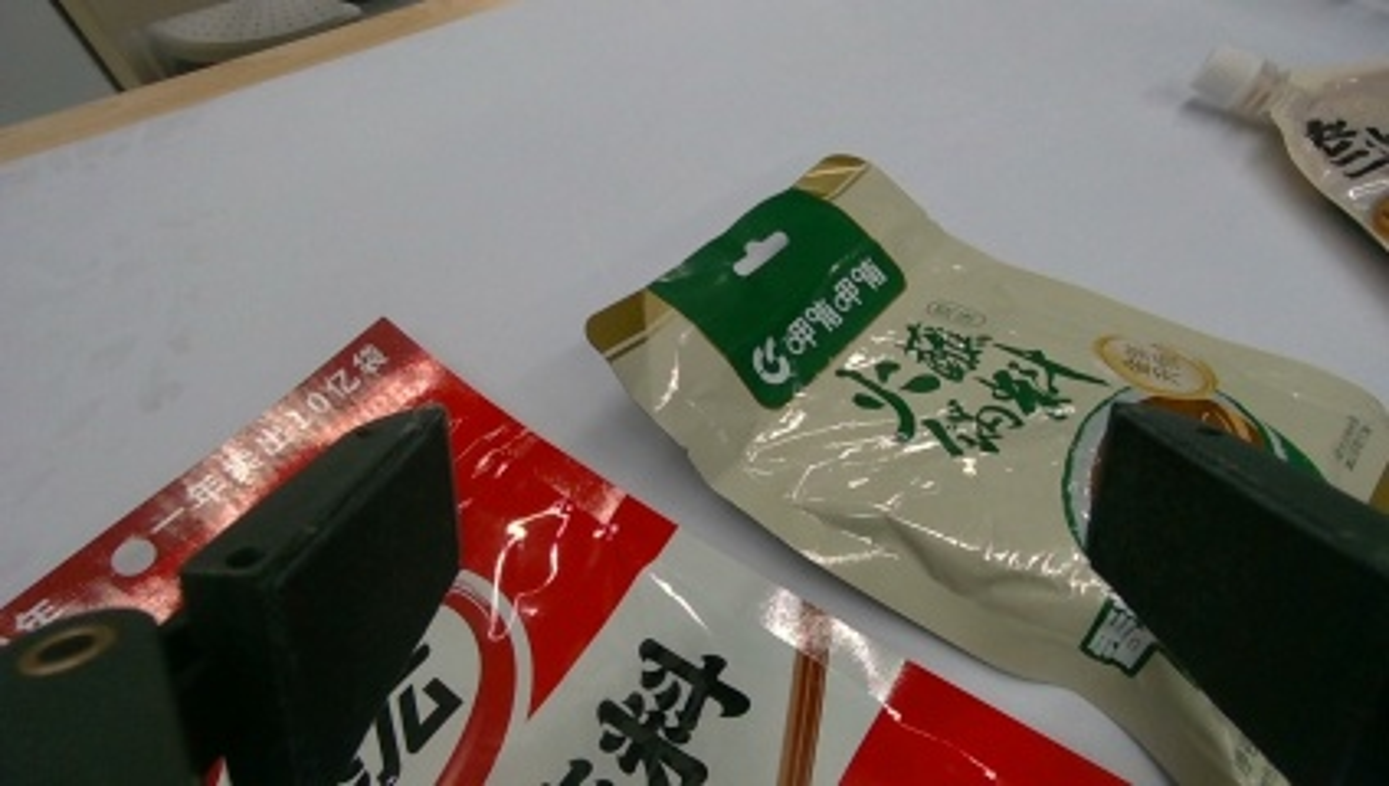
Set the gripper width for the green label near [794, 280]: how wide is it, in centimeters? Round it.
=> 5
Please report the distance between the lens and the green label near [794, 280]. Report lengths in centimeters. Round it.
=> 21
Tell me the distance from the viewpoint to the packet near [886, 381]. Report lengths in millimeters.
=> 191
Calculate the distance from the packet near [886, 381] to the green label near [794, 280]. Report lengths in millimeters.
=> 40
